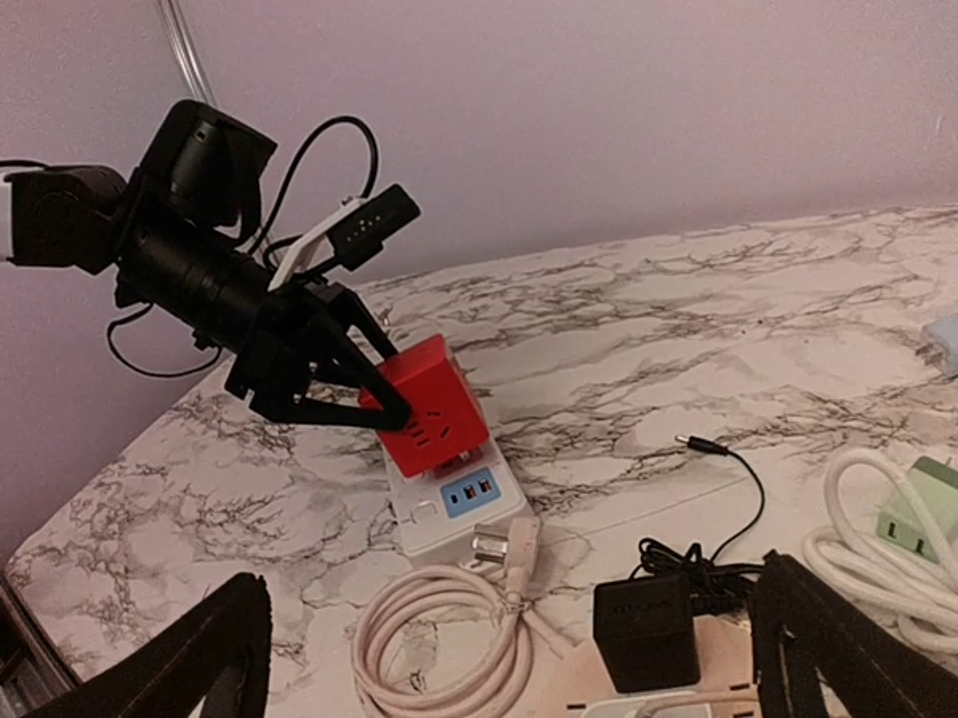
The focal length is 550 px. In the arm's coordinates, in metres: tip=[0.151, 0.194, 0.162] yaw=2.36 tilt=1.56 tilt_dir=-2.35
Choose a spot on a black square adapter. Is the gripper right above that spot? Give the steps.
Black square adapter: pixel (643, 630)
Spot straight below the gripper: below the picture
Error right in the picture ≈ 0.021 m
Error up in the picture ≈ 0.044 m
Picture right, in the arm's axes = (cos(yaw), sin(yaw)) = (cos(2.36), sin(2.36)) = (-0.710, 0.704)
Picture up, in the arm's axes = (-sin(yaw), cos(yaw)) = (-0.704, -0.710)
Move = error right * picture right + error up * picture up = 0.021 * (-0.710, 0.704) + 0.044 * (-0.704, -0.710) = (-0.046, -0.016) m
Goal = tip + move = (0.151, 0.194) + (-0.046, -0.016) = (0.105, 0.178) m
Distance to move = sqrt((-0.046)^2 + (-0.016)^2) = 0.049 m
Lined up (within 0.02 m)? 0.049 >= 0.02, so no
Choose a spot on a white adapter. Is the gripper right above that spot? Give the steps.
White adapter: pixel (439, 505)
Spot straight below the gripper: below the picture
Error right in the picture ≈ -0.084 m
Error up in the picture ≈ 0.184 m
Picture right, in the arm's axes = (cos(yaw), sin(yaw)) = (cos(2.36), sin(2.36)) = (-0.710, 0.704)
Picture up, in the arm's axes = (-sin(yaw), cos(yaw)) = (-0.704, -0.710)
Move = error right * picture right + error up * picture up = -0.084 * (-0.710, 0.704) + 0.184 * (-0.704, -0.710) = (-0.070, -0.190) m
Goal = tip + move = (0.151, 0.194) + (-0.070, -0.190) = (0.081, 0.004) m
Distance to move = sqrt((-0.070)^2 + (-0.190)^2) = 0.202 m
Lined up (within 0.02 m)? 0.202 >= 0.02, so no
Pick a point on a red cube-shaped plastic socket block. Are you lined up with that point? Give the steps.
Red cube-shaped plastic socket block: pixel (446, 425)
Spot straight below the gripper: below the picture
Error right in the picture ≈ -0.064 m
Error up in the picture ≈ 0.202 m
Picture right, in the arm's axes = (cos(yaw), sin(yaw)) = (cos(2.36), sin(2.36)) = (-0.710, 0.704)
Picture up, in the arm's axes = (-sin(yaw), cos(yaw)) = (-0.704, -0.710)
Move = error right * picture right + error up * picture up = -0.064 * (-0.710, 0.704) + 0.202 * (-0.704, -0.710) = (-0.097, -0.188) m
Goal = tip + move = (0.151, 0.194) + (-0.097, -0.188) = (0.054, 0.006) m
Distance to move = sqrt((-0.097)^2 + (-0.188)^2) = 0.212 m
Lined up (within 0.02 m)? 0.212 >= 0.02, so no
